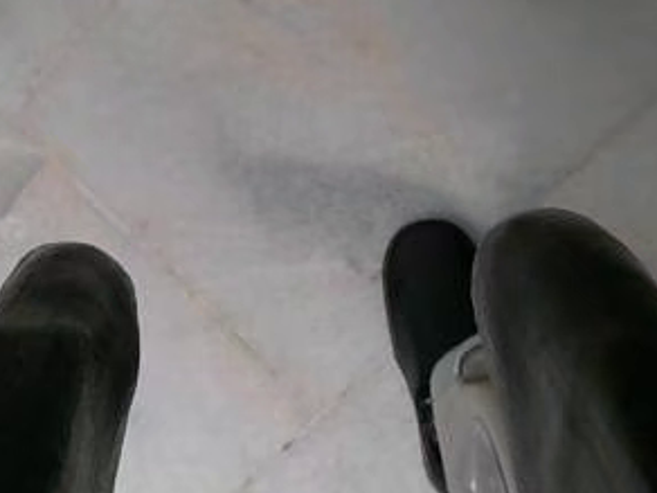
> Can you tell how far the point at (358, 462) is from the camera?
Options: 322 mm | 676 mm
676 mm
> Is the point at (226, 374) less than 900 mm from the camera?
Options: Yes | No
Yes
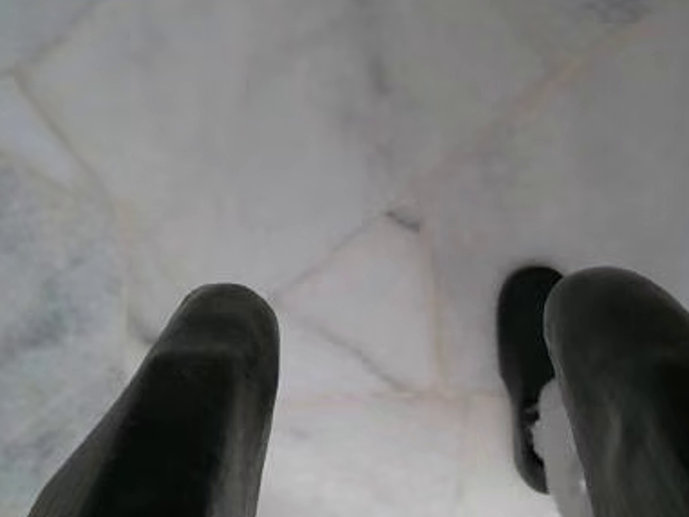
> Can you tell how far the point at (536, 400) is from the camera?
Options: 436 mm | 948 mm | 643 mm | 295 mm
643 mm
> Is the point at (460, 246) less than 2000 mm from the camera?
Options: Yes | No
Yes
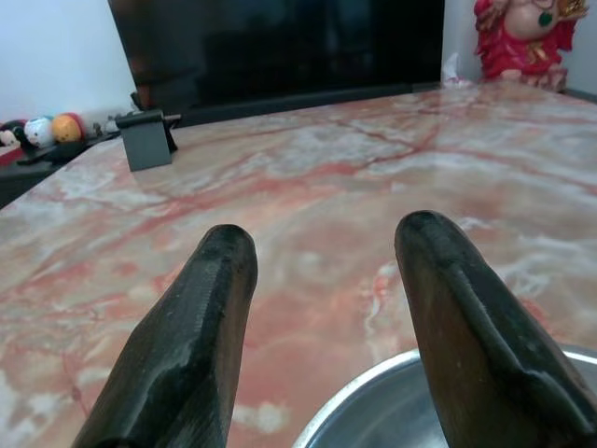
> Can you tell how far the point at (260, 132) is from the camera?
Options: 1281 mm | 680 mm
680 mm
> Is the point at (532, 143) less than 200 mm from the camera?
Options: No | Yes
No
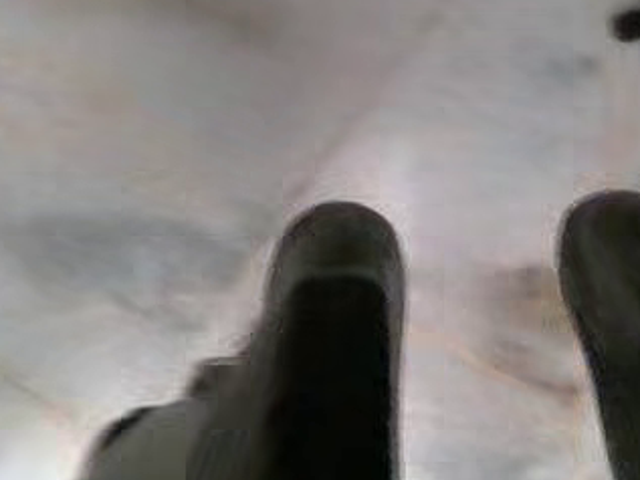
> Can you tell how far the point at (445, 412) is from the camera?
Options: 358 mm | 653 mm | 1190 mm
653 mm
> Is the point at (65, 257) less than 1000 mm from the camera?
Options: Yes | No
Yes
